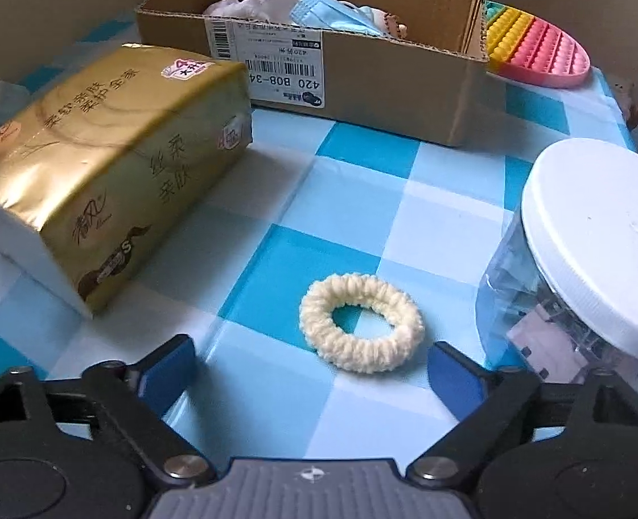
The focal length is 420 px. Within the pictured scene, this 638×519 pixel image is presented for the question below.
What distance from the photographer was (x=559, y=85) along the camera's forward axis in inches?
12.32

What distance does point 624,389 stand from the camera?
0.242 feet

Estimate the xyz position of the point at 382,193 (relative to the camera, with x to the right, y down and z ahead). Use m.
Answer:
(0.033, -0.034, 0.217)

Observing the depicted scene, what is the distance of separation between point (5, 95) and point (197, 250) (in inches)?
8.14

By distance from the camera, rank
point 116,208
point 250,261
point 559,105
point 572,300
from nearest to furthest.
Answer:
point 572,300
point 116,208
point 250,261
point 559,105

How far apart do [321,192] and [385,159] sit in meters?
0.05

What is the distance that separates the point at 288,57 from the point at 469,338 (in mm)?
180

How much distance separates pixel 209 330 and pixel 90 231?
0.06m

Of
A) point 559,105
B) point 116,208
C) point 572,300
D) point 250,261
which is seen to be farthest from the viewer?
point 559,105

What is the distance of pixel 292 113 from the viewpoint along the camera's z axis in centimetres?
26.0

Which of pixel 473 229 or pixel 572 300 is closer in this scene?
pixel 572 300

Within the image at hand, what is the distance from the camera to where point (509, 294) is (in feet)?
0.46

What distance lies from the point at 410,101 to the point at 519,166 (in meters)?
0.08

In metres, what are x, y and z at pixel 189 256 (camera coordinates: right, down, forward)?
(-0.059, -0.001, 0.187)

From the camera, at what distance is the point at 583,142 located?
142 mm

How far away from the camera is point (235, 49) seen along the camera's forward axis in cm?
22.9

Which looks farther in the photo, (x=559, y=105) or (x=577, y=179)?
(x=559, y=105)

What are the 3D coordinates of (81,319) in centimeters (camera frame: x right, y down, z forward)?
(-10.4, 2.7, 16.4)

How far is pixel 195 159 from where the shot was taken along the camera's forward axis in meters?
0.19

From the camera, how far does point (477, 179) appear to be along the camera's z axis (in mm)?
228

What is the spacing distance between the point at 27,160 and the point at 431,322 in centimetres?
18.1

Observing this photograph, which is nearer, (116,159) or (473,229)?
(116,159)

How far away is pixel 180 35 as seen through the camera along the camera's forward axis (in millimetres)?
229
